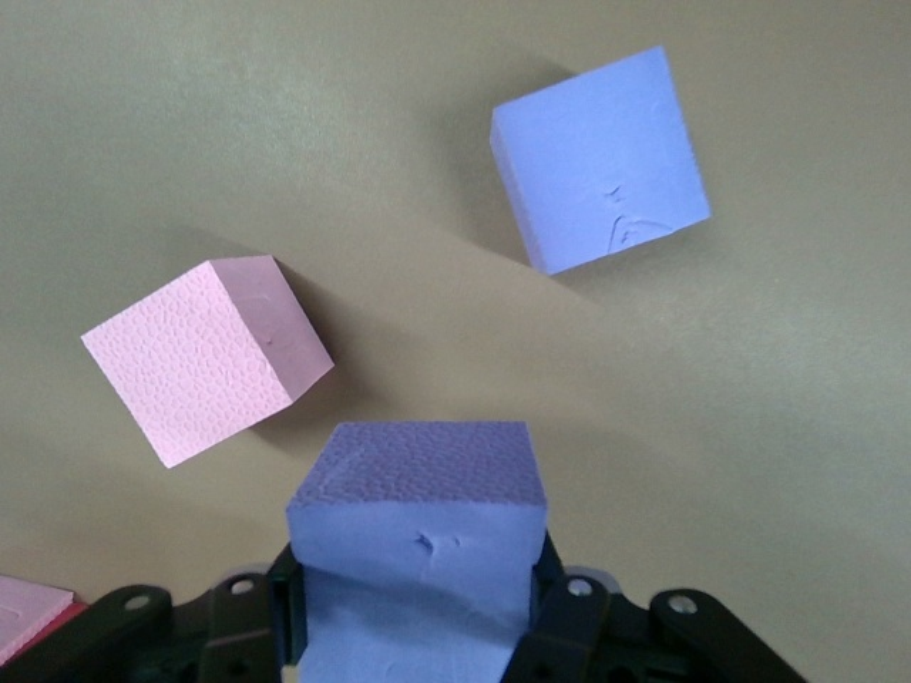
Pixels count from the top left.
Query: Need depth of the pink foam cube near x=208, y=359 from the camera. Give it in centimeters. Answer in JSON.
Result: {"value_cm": 20.5}
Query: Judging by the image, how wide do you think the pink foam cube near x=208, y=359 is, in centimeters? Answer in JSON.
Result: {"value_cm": 8.2}
